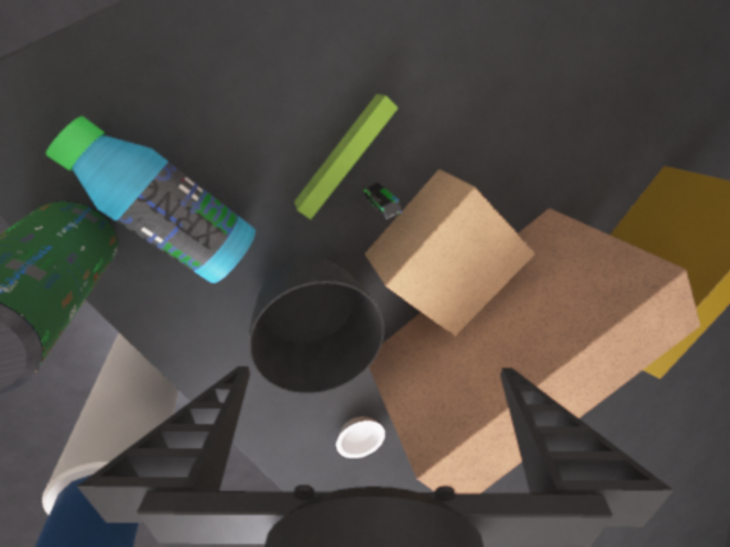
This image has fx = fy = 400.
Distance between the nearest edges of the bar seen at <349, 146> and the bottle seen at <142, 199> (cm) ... 3.4
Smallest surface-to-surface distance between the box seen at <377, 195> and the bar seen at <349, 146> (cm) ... 2.6
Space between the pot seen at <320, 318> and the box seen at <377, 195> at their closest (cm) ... 5.3
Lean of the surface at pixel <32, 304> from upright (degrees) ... 0
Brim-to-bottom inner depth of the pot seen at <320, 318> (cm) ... 5.8
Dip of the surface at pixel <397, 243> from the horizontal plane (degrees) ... 90
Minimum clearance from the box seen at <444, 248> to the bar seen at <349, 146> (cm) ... 6.4
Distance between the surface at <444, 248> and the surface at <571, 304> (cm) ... 10.5
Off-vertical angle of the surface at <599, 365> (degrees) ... 90
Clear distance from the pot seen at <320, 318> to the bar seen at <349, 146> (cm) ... 3.6
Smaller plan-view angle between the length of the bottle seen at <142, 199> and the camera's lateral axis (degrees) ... 47
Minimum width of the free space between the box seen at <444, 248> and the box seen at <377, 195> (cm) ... 2.5
